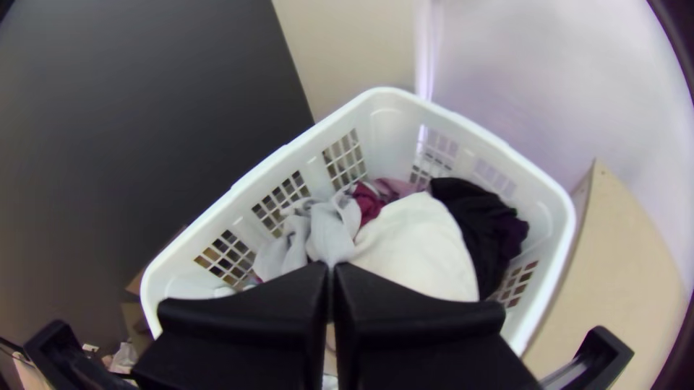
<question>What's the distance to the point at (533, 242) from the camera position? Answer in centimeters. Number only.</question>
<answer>29.4</answer>
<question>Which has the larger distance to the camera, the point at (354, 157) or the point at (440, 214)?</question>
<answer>point at (354, 157)</answer>
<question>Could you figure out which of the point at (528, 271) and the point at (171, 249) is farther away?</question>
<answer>point at (171, 249)</answer>
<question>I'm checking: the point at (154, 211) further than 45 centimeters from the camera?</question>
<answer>Yes.</answer>
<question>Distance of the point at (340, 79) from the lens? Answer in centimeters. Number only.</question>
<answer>75.3</answer>
